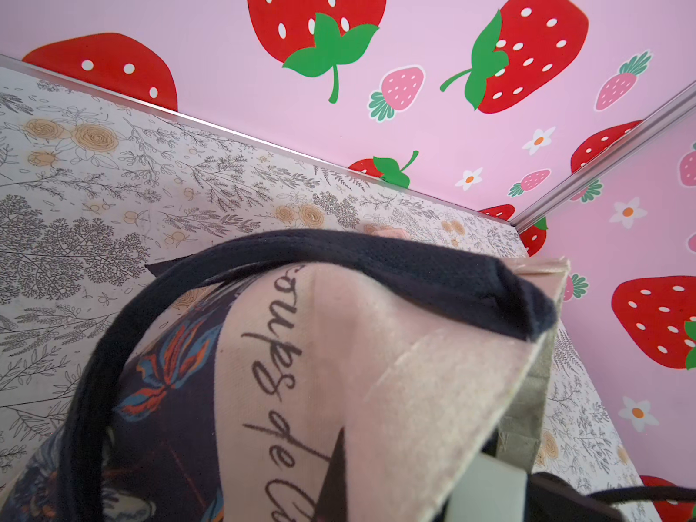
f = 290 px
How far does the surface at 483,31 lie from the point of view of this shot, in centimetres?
40.6
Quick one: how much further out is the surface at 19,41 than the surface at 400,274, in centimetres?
25.3
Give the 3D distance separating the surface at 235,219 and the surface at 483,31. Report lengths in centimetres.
41.3
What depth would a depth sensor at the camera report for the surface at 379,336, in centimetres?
7.9
